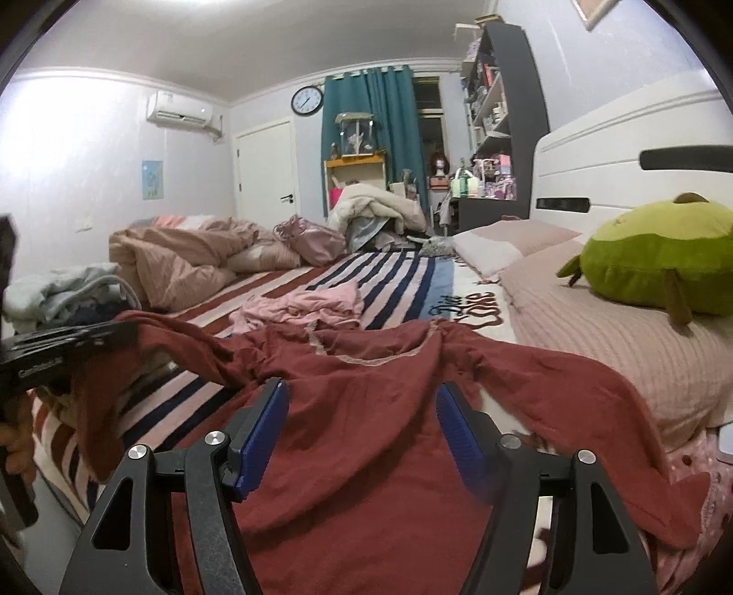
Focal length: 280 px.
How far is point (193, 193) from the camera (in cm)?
259.0
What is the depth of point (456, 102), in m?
2.343
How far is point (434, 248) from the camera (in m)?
1.202
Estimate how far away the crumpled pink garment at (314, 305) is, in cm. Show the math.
Real size ≈ 27.8 cm
Edges: (239, 309), (362, 303)
Size in pixels = √((362 − 239)² + (309 − 303)²) = 123 px
Distance from the camera = focal length × real size ÷ size in pixels = 280 × 27.8 ÷ 123 = 63.3 cm
